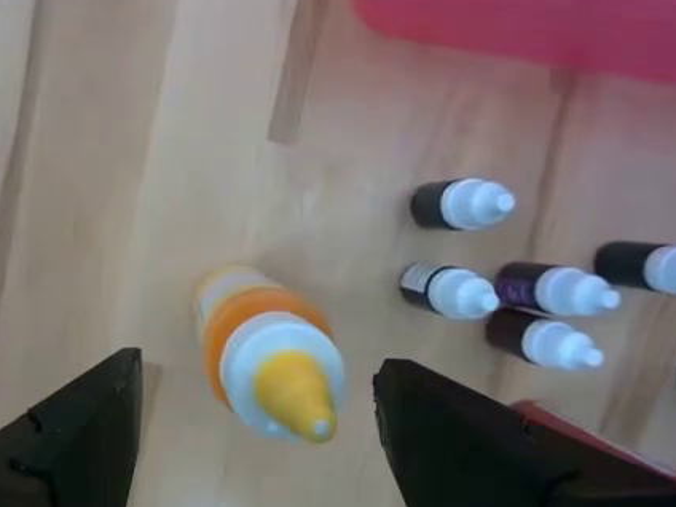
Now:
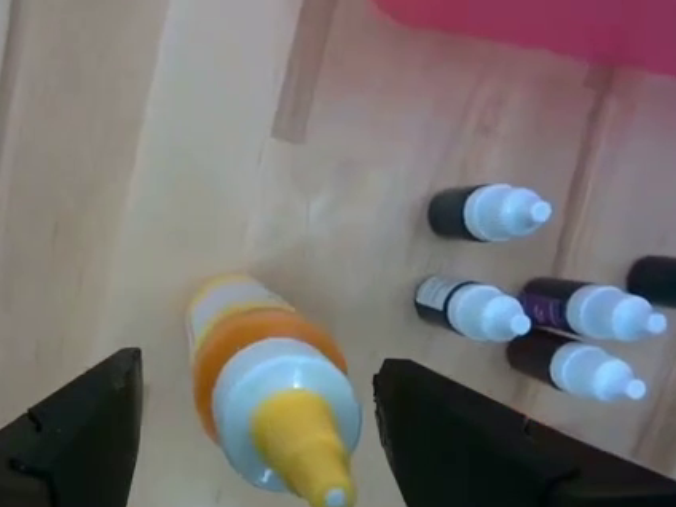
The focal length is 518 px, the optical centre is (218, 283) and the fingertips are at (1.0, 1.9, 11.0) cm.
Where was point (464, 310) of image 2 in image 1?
[442, 291]
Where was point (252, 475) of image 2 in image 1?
[258, 427]
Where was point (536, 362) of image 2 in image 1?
[510, 338]
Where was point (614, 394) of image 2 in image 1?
[577, 363]
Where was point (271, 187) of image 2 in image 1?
[268, 185]
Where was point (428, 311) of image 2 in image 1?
[411, 294]
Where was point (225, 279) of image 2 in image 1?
[228, 270]
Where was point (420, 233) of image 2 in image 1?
[404, 223]
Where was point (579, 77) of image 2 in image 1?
[545, 81]
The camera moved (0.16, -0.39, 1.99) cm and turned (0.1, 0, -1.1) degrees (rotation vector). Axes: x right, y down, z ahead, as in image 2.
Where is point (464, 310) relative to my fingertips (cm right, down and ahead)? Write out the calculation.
In image 1: (442, 291)
Lens distortion: small
Without the rotation = (442, 291) rotated by (-0.1, 0, 1.1) degrees = (442, 296)
Parallax in x = 442 - 464 = -22 px
Pixels from centre = 442 - 218 = 224 px
Depth = (focal length · move right - pixels from centre · move ahead) / parallax = (518 · 0.16 - 224 · 1.99) / (-22) = (82.88 - 445.76) / (-22) = -362.88 / (-22) = 16.5 cm
Right of the camera = (x - centre x) · depth / focal length = (464 - 218) · 16.5 / 518 = 7.8 cm
Down from the camera = (y - centre y) · depth / focal length = (310 - 283) · 16.5 / 518 = 0.9 cm
From the fingertips = (right, down, depth) - fingertips = (7.8, 0.9, 16.5) - (1.0, 1.9, 11.0) = (6.8, -1.0, 5.5) cm
Between the fingers? no
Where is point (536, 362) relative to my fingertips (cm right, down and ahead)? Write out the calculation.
In image 1: (510, 338)
Lens distortion: small
Without the rotation = (510, 338) rotated by (-0.1, 0, 1.1) degrees = (509, 345)
Parallax in x = 509 - 536 = -27 px
Pixels from centre = 509 - 218 = 291 px
Depth = (focal length · move right - pixels from centre · move ahead) / parallax = (518 · 0.16 - 291 · 1.99) / (-27) = (82.88 - 579.09) / (-27) = -496.21 / (-27) = 18.4 cm
Right of the camera = (x - centre x) · depth / focal length = (536 - 218) · 18.4 / 518 = 11.3 cm
Down from the camera = (y - centre y) · depth / focal length = (362 - 283) · 18.4 / 518 = 2.8 cm
From the fingertips = (right, down, depth) - fingertips = (11.3, 2.8, 18.4) - (1.0, 1.9, 11.0) = (10.3, 0.9, 7.4) cm
Between the fingers? no
